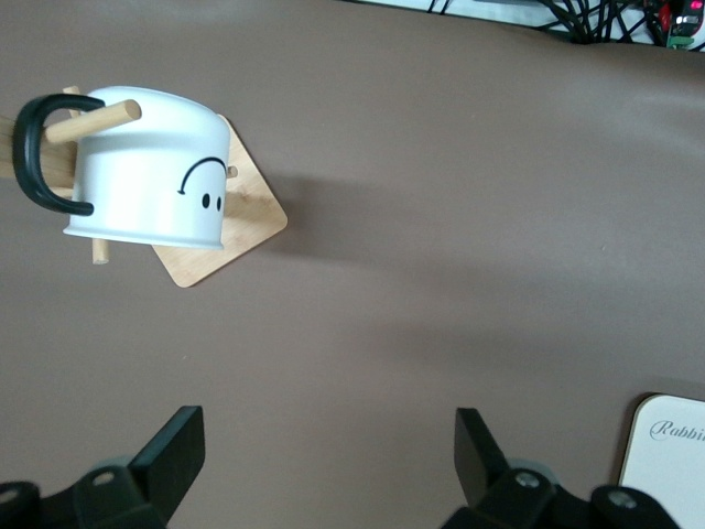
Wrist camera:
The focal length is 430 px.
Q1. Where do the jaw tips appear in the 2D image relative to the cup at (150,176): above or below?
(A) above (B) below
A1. B

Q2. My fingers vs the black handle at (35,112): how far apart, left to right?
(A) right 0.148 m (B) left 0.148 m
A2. B

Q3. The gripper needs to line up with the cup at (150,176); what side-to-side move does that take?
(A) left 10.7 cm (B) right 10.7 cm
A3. A

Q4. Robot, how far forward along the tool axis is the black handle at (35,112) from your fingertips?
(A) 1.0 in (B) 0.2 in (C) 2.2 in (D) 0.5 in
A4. C

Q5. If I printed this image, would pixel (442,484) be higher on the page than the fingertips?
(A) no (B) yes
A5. A

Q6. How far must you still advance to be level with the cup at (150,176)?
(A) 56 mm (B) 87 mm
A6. B

